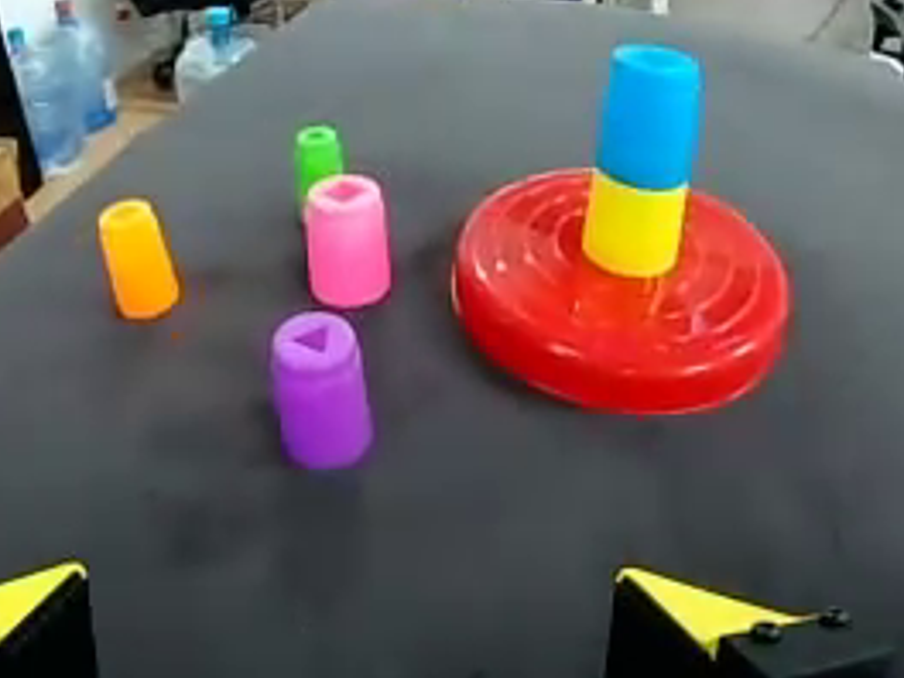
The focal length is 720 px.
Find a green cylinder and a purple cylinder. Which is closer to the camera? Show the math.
Green cylinder: at (313, 142), depth ≈ 39.5 cm
Purple cylinder: at (320, 398), depth ≈ 26.3 cm
Comparison: 26.3 < 39.5
Closer to the camera: purple cylinder
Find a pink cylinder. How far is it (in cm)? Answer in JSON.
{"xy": [344, 210], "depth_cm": 33.3}
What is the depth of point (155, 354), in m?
0.345
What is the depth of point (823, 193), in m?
0.444
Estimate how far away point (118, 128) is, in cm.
227.2
